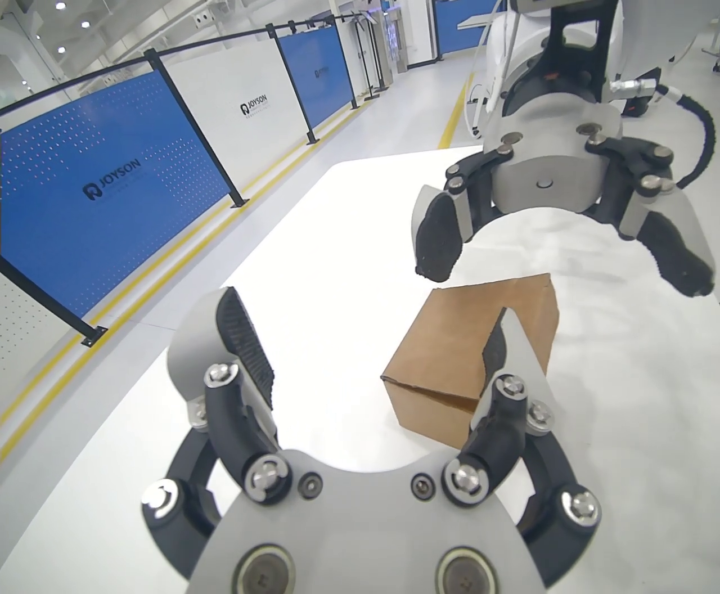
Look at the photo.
**How distant is the spot at [157, 64] from the spot at [254, 43]? I need it in feet.**
3.4 feet.

**What's the camera's distance to the carton at pixel [445, 337]? I need it in feet.**
0.6 feet.

**Need to know if the spot at [319, 95] is further from the camera than the spot at [90, 135].**
Yes.

**Camera distance of the spot at [254, 43]? I need it in feet.**
7.3 feet.

**Which is farther from the spot the photo was taken from, the spot at [369, 275] or the spot at [157, 64]?**
The spot at [157, 64].

